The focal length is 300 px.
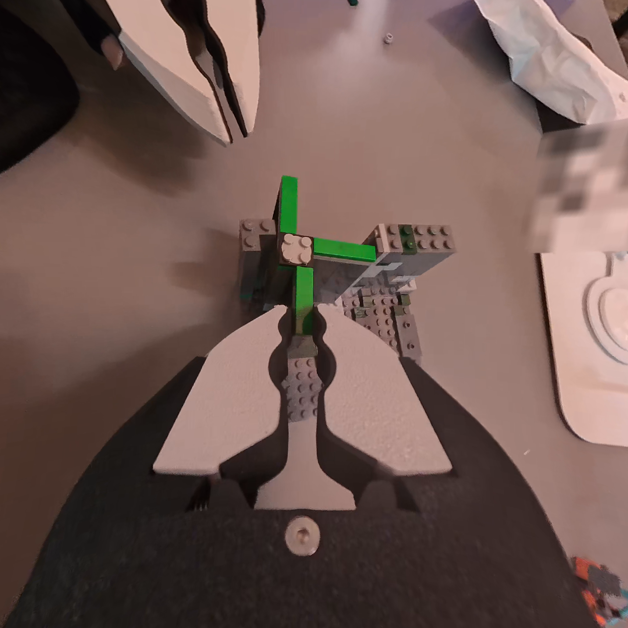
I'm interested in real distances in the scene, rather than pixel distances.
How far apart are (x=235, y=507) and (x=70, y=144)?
0.835 feet

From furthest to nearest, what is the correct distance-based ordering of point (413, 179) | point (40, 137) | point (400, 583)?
point (413, 179) > point (40, 137) > point (400, 583)

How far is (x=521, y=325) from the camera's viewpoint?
0.264 metres

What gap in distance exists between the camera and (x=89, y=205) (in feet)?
0.622

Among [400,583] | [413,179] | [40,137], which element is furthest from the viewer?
[413,179]

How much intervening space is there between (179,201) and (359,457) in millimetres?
209

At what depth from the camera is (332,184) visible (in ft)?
0.821

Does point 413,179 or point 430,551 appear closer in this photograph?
point 430,551

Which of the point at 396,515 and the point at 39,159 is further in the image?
the point at 39,159

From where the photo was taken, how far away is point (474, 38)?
0.367m

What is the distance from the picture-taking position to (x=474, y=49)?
36.1 cm

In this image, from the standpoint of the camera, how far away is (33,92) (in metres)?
0.184

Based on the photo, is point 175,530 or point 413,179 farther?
point 413,179

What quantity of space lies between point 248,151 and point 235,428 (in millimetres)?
228

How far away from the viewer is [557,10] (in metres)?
0.444

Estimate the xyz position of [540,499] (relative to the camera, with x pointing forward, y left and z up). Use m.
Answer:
(0.221, -0.168, -0.139)

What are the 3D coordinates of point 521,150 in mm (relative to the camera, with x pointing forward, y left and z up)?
(333, -219, 172)

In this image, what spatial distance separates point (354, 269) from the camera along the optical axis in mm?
158

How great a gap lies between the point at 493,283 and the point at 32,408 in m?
0.339

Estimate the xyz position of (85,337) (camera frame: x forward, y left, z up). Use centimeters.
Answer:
(16.7, 13.4, -1.4)

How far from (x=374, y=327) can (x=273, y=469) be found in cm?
15.4

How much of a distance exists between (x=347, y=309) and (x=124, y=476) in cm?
17.1

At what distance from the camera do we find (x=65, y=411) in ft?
0.505
